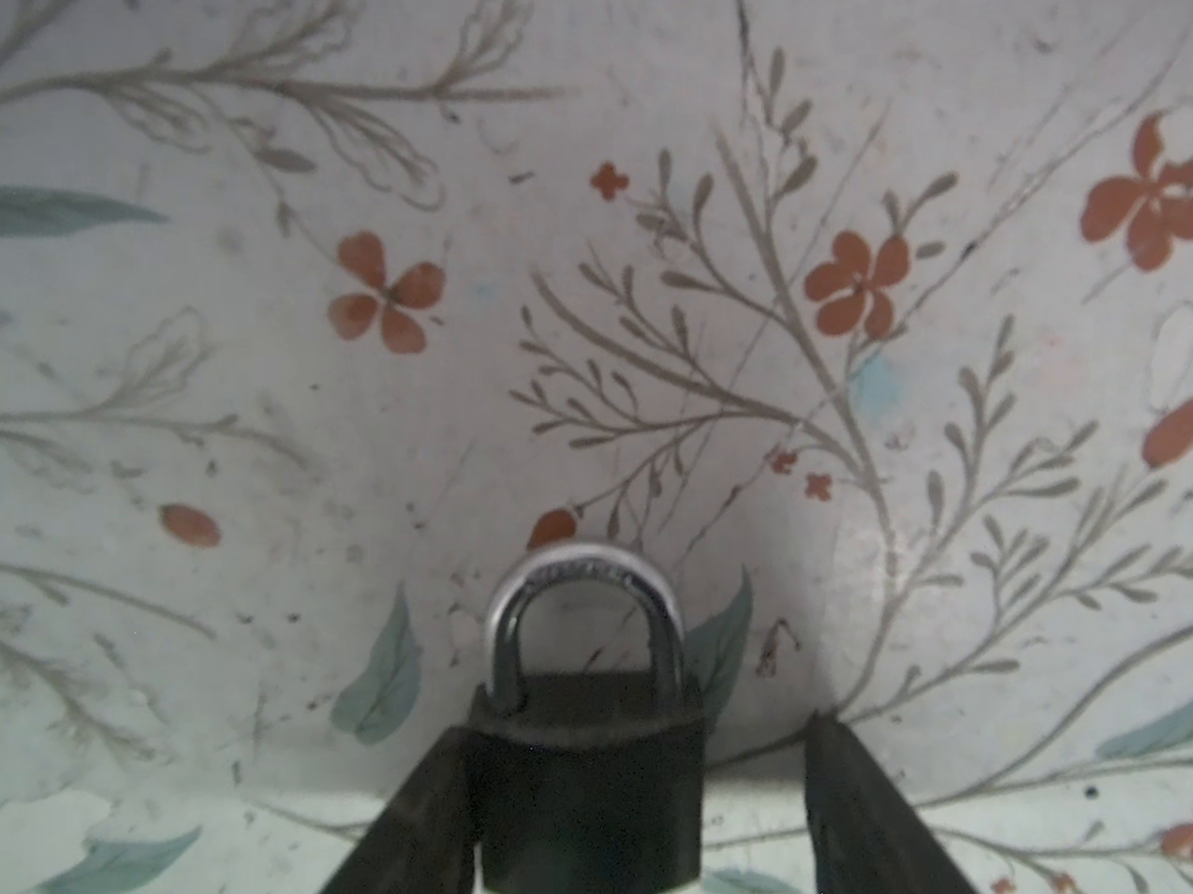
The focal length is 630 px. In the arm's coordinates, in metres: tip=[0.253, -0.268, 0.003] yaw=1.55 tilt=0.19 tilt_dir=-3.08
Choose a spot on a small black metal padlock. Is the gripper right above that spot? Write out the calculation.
Small black metal padlock: pixel (592, 789)
Where the gripper would land: (645, 764)
Error right in the picture ≈ -0.006 m
Error up in the picture ≈ 0.008 m, ignoring height (the point only appears below the landing spot because of the viewpoint)
Picture right, in the arm's axes = (cos(yaw), sin(yaw)) = (cos(1.55), sin(1.55)) = (0.021, 1.000)
Picture up, in the arm's axes = (-sin(yaw), cos(yaw)) = (-1.000, 0.021)
Move = error right × picture right + error up × picture up = -0.006 × (0.021, 1.000) + 0.008 × (-1.000, 0.021) = (-0.008, -0.006) m
Target = tip + move = (0.253, -0.268) + (-0.008, -0.006) = (0.245, -0.274) m
Distance to move = √((-0.008)² + (-0.006)²) = 0.010 m
Lined up (within 0.02 m)? 0.010 < 0.02, so yes
